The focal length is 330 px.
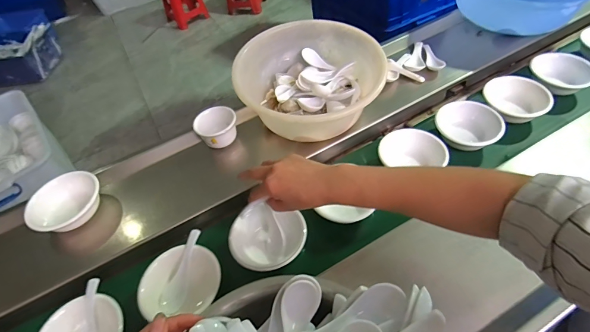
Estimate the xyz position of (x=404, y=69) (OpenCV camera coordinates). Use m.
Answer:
(0.230, -0.202, 0.701)

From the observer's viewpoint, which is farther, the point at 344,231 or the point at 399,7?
the point at 399,7

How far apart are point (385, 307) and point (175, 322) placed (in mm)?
206

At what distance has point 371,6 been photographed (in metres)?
1.22

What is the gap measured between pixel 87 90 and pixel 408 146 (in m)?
2.48

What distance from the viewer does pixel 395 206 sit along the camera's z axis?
0.37 m

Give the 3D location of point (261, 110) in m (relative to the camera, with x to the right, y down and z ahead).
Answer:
(-0.055, -0.091, 0.545)

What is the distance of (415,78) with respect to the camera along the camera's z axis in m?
0.69

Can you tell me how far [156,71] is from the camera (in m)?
2.37

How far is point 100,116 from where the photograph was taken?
2250 millimetres

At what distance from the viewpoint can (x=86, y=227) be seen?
56.3cm

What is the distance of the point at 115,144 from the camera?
2.01 m

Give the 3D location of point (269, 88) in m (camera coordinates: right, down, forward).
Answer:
(-0.053, -0.161, 0.697)

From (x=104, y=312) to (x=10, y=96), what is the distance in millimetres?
1828

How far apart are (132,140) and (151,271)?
5.752 ft

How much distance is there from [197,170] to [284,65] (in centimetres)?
27.9

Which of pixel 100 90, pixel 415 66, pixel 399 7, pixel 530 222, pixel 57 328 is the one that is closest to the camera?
pixel 530 222

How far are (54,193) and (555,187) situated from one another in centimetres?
67.5

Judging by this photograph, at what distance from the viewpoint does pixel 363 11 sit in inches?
49.83

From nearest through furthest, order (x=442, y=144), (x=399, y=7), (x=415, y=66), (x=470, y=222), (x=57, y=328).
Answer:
(x=470, y=222) < (x=57, y=328) < (x=442, y=144) < (x=415, y=66) < (x=399, y=7)

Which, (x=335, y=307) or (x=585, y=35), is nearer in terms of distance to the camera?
(x=335, y=307)

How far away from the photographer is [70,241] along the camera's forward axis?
21.50 inches

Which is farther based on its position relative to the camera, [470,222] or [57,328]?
[57,328]
